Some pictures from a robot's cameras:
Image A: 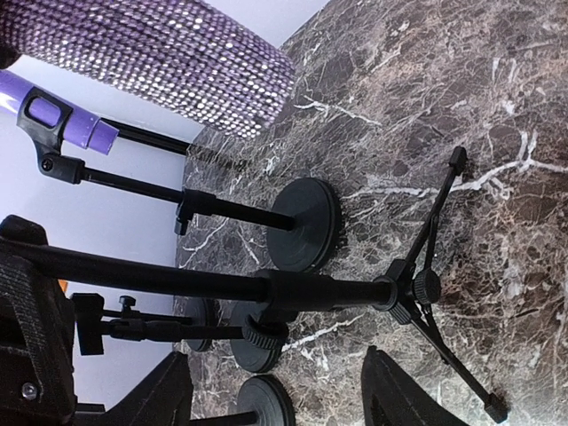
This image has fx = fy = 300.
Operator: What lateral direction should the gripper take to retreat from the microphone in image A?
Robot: right
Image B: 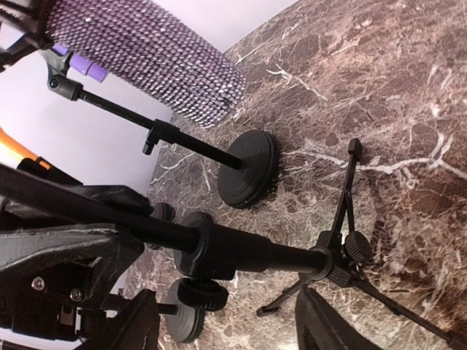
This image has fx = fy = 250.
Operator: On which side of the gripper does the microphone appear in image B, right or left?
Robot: left
